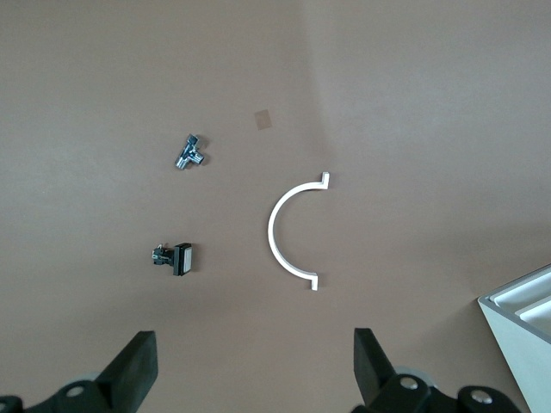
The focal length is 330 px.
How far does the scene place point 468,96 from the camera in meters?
0.549

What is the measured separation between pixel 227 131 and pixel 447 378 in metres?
0.582

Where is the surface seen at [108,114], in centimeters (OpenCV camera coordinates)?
(-28.3, -16.1, 55.2)

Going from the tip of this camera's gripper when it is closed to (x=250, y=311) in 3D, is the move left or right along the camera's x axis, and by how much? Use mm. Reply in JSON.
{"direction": "left", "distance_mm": 39}

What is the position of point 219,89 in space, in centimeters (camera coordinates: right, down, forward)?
(-9.6, -19.8, 54.8)

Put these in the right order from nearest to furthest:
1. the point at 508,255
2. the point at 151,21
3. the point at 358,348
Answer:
the point at 358,348
the point at 151,21
the point at 508,255

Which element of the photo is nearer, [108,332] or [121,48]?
[121,48]

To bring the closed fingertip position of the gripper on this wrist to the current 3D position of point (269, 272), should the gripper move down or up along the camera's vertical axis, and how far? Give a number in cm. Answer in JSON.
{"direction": "down", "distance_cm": 4.5}

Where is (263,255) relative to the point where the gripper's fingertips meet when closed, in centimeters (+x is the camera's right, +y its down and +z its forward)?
(-1.6, 1.6, 40.9)

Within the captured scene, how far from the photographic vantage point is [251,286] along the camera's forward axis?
1.898 ft

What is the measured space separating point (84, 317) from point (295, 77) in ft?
1.812

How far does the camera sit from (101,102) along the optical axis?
21.66 inches

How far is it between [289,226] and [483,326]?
0.387m

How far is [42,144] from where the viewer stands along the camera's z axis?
55.7cm

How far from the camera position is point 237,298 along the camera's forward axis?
1.904 feet

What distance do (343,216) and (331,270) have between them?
0.096m

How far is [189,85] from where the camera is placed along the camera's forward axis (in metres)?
0.547

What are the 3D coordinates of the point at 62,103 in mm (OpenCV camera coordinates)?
(-359, -178, 550)

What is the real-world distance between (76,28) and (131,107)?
0.152 meters

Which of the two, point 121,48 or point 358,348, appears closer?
point 358,348

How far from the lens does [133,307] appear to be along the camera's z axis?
582mm

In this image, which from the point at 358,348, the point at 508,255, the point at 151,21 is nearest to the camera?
the point at 358,348

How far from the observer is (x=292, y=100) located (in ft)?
1.804

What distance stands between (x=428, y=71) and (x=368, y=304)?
404 millimetres

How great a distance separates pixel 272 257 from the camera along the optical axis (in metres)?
0.574

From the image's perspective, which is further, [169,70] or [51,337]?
[51,337]

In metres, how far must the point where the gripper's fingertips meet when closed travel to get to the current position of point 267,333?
0.450
